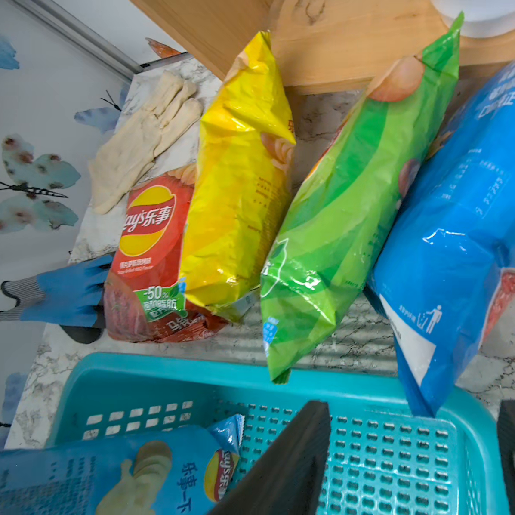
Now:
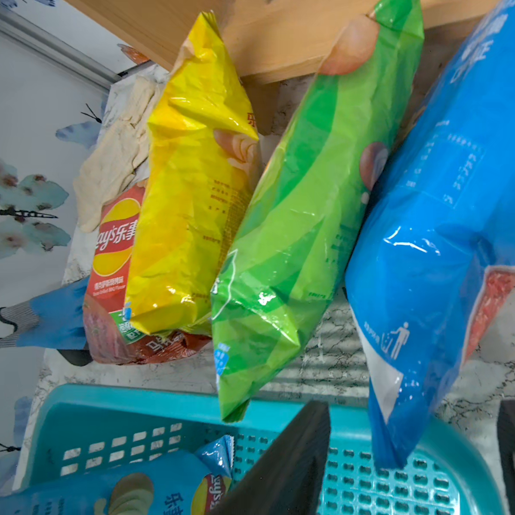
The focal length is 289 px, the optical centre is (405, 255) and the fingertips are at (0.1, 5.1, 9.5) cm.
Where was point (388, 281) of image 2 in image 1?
[424, 272]
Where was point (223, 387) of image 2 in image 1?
[272, 354]
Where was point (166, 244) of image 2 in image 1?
[217, 229]
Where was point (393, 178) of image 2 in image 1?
[422, 189]
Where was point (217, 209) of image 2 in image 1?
[260, 203]
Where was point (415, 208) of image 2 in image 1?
[451, 216]
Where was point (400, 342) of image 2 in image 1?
[434, 320]
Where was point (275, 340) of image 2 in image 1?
[315, 319]
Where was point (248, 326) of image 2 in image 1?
[292, 305]
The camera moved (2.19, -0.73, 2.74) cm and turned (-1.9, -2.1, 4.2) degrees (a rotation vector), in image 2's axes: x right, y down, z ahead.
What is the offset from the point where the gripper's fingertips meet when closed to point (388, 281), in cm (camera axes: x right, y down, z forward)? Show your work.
In image 1: (424, 272)
Lens distortion: small
Corrected for the turn = (424, 272) rotated by (1.9, 2.1, -4.2) degrees = (435, 261)
Disparity in x = 435 − 388 = 47 px
Pixels from centre = 435 − 405 = 30 px
Depth = (focal length × move right − pixels from centre × move ahead) ÷ disparity = (289 × 2.19 − 30 × 2.74) ÷ 47 = (632.91 − 82.2) ÷ 47 = 550.71 ÷ 47 = 11.7 cm
Right of the camera = (x − centre x) × depth ÷ focal length = (388 − 405) × 11.7 ÷ 289 = -0.7 cm
Down from the camera = (y − centre y) × depth ÷ focal length = (281 − 255) × 11.7 ÷ 289 = 1.1 cm
From the fingertips = (right, down, depth) − fingertips = (-0.7, 1.1, 11.7) − (0.1, 5.1, 9.5) = (-0.8, -4.0, 2.2) cm
Between the fingers? no
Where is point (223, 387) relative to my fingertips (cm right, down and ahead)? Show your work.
In image 1: (272, 354)
Lens distortion: small
Corrected for the turn = (272, 354) rotated by (1.9, 2.1, -4.2) degrees = (293, 351)
Disparity in x = 293 − 223 = 70 px
Pixels from centre = 293 − 405 = -112 px
Depth = (focal length × move right − pixels from centre × move ahead) ÷ disparity = (289 × 2.19 − (-112) × 2.74) ÷ 70 = (632.91 − (-306.88)) ÷ 70 = 939.79 ÷ 70 = 13.4 cm
Right of the camera ≈ -8.5 cm
Down from the camera ≈ 5.7 cm
From the fingertips = (right, down, depth) − fingertips = (-8.5, 5.7, 13.4) − (0.1, 5.1, 9.5) = (-8.6, 0.6, 3.9) cm
Between the fingers? no
